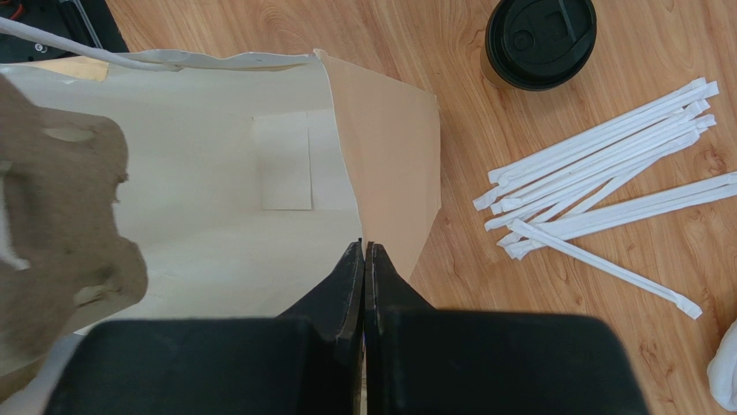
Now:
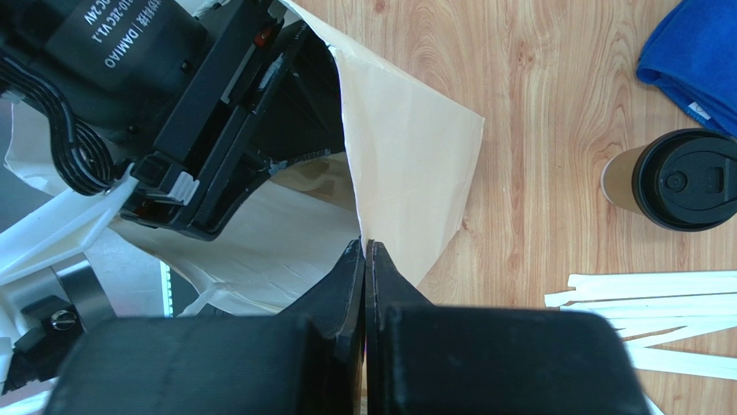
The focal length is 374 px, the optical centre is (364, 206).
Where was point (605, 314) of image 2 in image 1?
[534, 196]
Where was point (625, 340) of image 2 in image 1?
[563, 213]
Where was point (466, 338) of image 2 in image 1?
on the gripper
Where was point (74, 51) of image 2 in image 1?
moved
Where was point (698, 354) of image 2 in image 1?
[633, 199]
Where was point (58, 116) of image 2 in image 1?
moved
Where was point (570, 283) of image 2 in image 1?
[492, 180]
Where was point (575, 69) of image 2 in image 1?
out of view
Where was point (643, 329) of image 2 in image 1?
[576, 195]
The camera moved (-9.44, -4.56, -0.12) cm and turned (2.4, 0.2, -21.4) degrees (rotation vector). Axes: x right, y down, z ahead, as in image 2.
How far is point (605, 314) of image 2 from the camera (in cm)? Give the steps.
Same point in image 1: (534, 196)
Lens distortion: small
Without the rotation = (534, 196) rotated by (-2.4, -0.2, 21.4) degrees = (522, 274)
Disparity in x = 522 - 605 = -83 px
Pixels from centre = 522 - 364 = 158 px
Depth = (focal length * move right - pixels from centre * move ahead) / disparity = (374 * (-9.44) - 158 * (-0.12)) / (-83) = (-3530.56 - (-18.96)) / (-83) = -3511.6 / (-83) = 42.3 cm
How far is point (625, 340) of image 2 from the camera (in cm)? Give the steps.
Same point in image 1: (563, 213)
Lens distortion: small
Without the rotation = (563, 213) rotated by (-2.4, -0.2, 21.4) degrees = (543, 301)
Disparity in x = 543 - 625 = -82 px
Pixels from centre = 543 - 364 = 179 px
Depth = (focal length * move right - pixels from centre * move ahead) / disparity = (374 * (-9.44) - 179 * (-0.12)) / (-82) = (-3530.56 - (-21.48)) / (-82) = -3509.08 / (-82) = 42.8 cm
